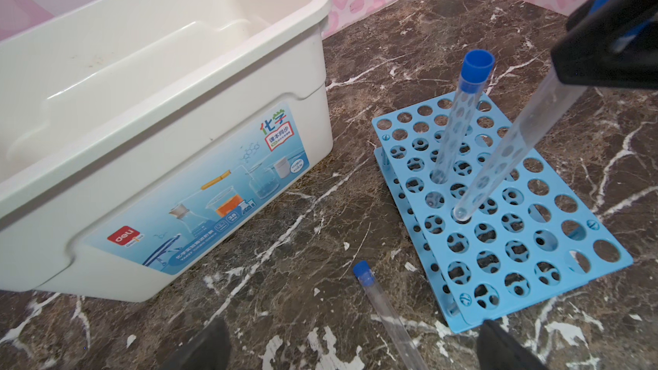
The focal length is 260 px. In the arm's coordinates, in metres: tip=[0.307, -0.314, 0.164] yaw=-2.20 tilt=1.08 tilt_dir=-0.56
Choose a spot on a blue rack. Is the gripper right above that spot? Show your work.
Blue rack: pixel (549, 231)
Spot straight below the gripper: (371, 361)
Error right in the image ≈ 0.144 m
Error up in the image ≈ 0.074 m
Image right, in the arm's axes = (cos(yaw), sin(yaw)) = (cos(-2.20), sin(-2.20)) = (-0.589, -0.808)
Image up, in the arm's axes = (-sin(yaw), cos(yaw)) = (0.808, -0.589)
Move = error right * image right + error up * image up = 0.144 * (-0.589, -0.808) + 0.074 * (0.808, -0.589) = (-0.025, -0.160) m
New position = tip + move = (0.307, -0.314) + (-0.025, -0.160) = (0.282, -0.474) m
Distance to move = sqrt((-0.025)^2 + (-0.160)^2) = 0.162 m
Lined up (within 0.02 m)? 0.162 >= 0.02, so no
